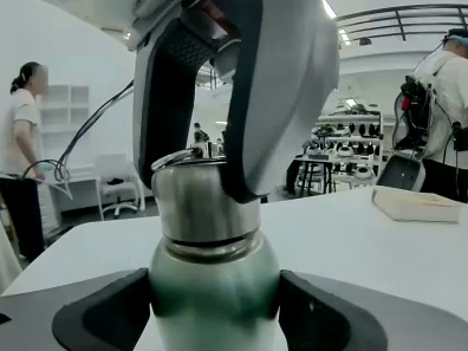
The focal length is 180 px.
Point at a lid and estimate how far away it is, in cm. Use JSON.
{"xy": [196, 209], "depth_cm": 5.9}
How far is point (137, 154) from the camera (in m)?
0.09
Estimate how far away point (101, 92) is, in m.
2.46
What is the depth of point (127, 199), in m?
2.58
